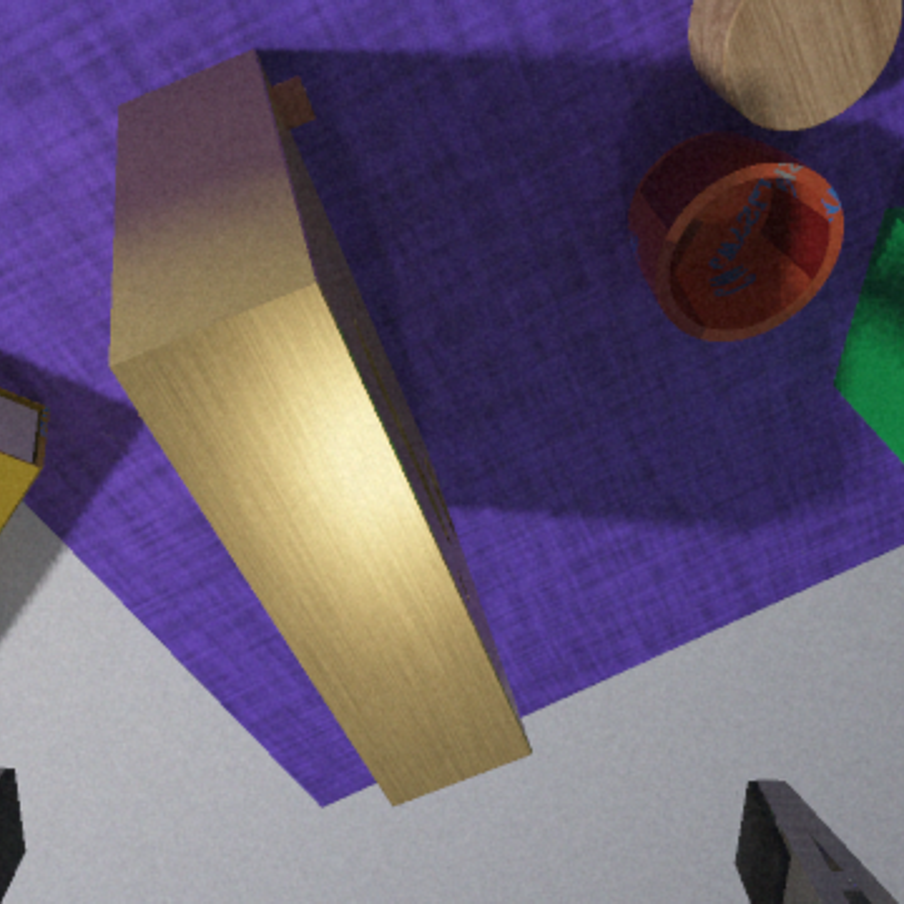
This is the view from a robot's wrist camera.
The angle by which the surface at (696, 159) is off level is 83 degrees.
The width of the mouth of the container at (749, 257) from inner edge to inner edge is 4.6 centimetres.
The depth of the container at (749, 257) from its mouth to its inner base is 2.8 centimetres.
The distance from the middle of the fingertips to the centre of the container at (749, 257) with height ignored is 12.8 centimetres.
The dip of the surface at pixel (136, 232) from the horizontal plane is 90 degrees.
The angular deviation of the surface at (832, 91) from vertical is 90 degrees.
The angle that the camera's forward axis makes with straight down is 40 degrees.
